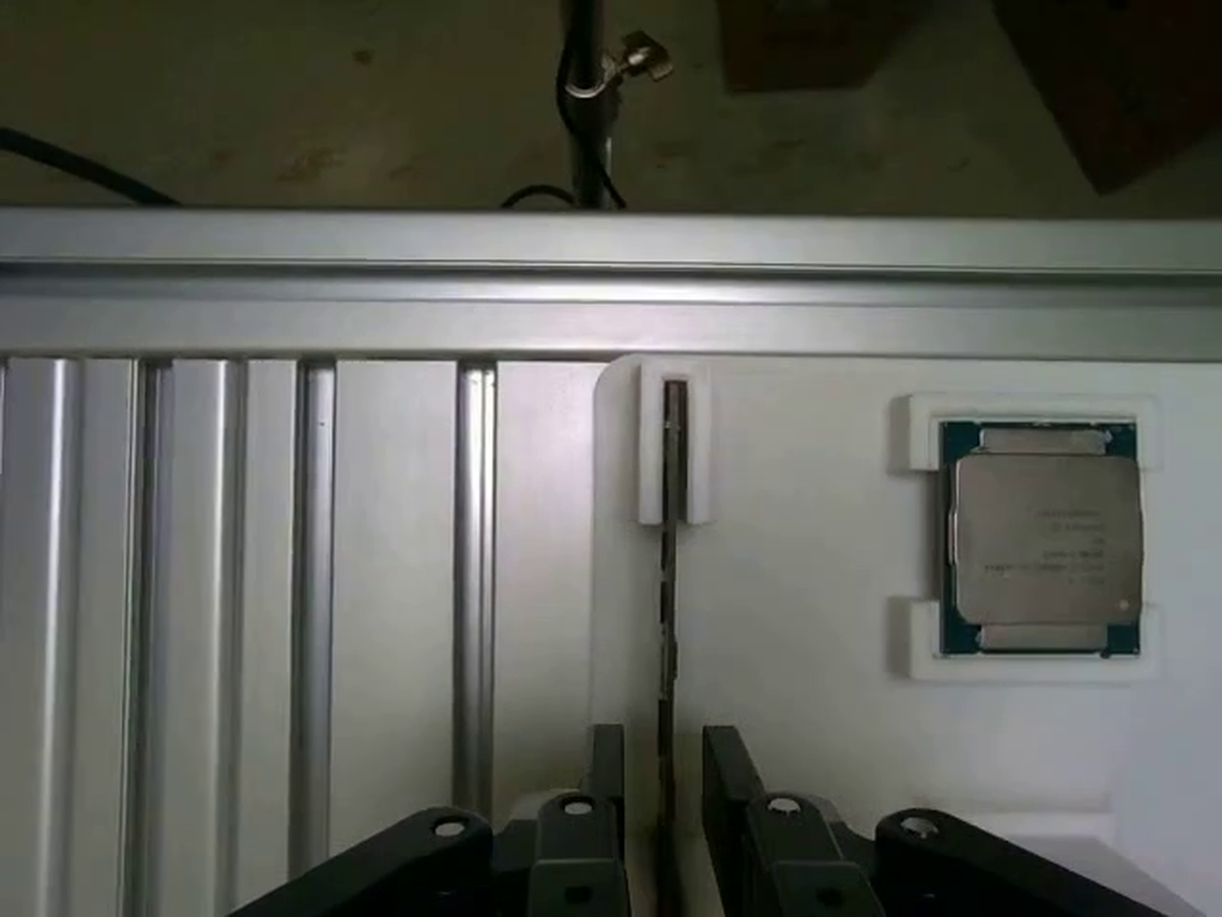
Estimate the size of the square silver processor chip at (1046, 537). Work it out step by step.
Real span ≈ 4.3 cm
Edge pixels: (1046, 455), (1046, 648)
Span in pixels = 648 - 455 = 193 px
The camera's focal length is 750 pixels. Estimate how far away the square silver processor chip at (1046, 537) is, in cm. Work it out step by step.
Depth = focal length · real span / span in pixels = 750 · 4.3 / 193 = 16.7 cm
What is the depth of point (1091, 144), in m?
1.056
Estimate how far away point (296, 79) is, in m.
1.067
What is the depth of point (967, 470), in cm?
16.7
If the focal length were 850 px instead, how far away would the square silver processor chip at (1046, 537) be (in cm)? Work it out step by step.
Depth = focal length · real span / span in pixels = 850 · 4.3 / 193 = 18.9 cm
